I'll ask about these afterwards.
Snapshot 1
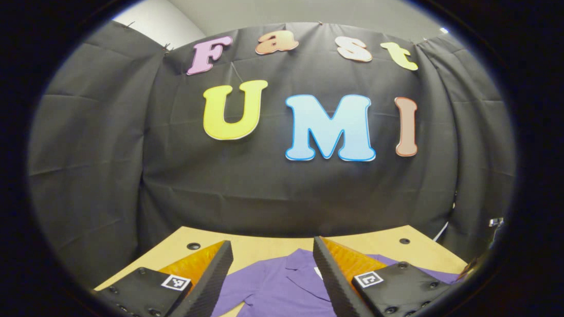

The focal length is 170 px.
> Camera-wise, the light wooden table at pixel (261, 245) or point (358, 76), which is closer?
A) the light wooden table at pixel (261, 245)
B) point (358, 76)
A) the light wooden table at pixel (261, 245)
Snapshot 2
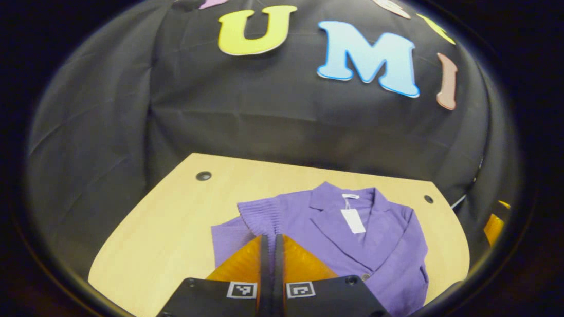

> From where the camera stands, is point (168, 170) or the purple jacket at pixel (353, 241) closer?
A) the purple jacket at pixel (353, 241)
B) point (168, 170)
A) the purple jacket at pixel (353, 241)
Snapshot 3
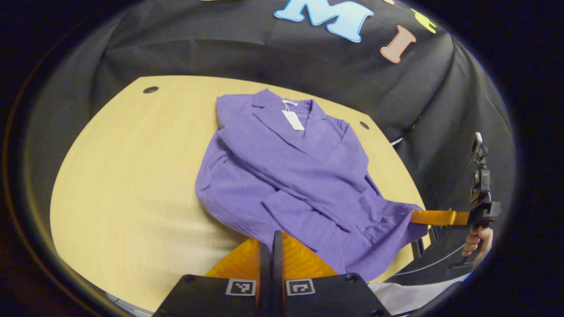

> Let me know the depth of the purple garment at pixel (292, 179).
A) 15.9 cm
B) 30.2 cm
B) 30.2 cm
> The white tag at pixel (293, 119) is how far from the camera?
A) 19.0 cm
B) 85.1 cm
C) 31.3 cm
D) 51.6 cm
D) 51.6 cm
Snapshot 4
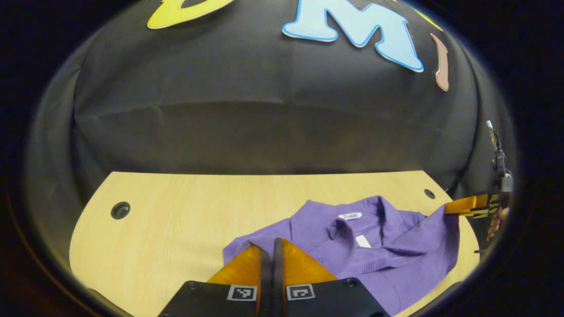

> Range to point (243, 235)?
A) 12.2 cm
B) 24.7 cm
B) 24.7 cm
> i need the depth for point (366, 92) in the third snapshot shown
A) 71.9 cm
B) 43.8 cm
A) 71.9 cm
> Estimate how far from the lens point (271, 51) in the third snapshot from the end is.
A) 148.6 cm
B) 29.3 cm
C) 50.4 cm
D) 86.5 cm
C) 50.4 cm
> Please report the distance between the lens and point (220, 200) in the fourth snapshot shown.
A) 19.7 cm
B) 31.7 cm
B) 31.7 cm
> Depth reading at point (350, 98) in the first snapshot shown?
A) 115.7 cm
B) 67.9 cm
B) 67.9 cm
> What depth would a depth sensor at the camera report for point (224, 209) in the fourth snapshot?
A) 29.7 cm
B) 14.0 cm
A) 29.7 cm
